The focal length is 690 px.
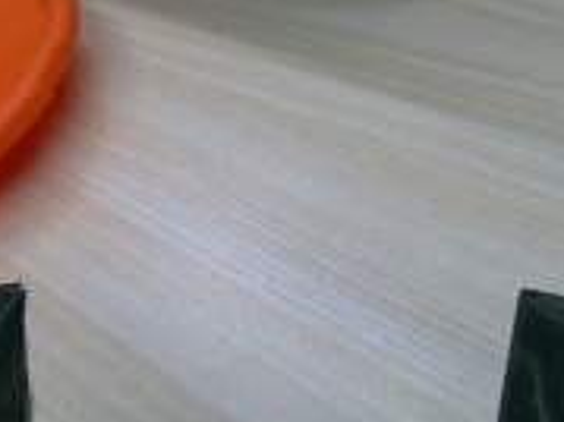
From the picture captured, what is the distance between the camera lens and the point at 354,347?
0.494 feet

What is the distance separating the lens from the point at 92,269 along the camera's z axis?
0.17 meters

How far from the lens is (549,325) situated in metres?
0.09

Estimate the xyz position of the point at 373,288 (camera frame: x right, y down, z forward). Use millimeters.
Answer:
(20, 18, 160)

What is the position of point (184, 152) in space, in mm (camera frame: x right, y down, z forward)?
(-28, -16, 195)

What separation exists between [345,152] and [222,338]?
63 millimetres

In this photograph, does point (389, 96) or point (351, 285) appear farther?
point (389, 96)

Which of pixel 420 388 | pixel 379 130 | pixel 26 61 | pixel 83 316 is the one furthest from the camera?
pixel 26 61

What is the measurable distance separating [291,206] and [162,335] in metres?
0.05

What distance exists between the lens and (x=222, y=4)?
23.7 centimetres

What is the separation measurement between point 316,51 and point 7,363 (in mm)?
155

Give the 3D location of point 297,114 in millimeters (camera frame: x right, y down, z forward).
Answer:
(4, -27, 199)

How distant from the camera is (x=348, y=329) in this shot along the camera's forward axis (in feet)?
0.50

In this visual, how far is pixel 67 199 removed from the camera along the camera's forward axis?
0.19m

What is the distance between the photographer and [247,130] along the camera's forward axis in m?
0.20

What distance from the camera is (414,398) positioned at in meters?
0.14

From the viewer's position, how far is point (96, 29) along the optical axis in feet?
0.78

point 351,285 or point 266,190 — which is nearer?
point 351,285

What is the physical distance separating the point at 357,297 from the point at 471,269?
0.03 meters

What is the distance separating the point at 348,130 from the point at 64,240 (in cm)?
8.2

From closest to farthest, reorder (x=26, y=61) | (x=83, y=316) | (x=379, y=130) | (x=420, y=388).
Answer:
1. (x=420, y=388)
2. (x=83, y=316)
3. (x=379, y=130)
4. (x=26, y=61)

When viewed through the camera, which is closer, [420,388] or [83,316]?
[420,388]
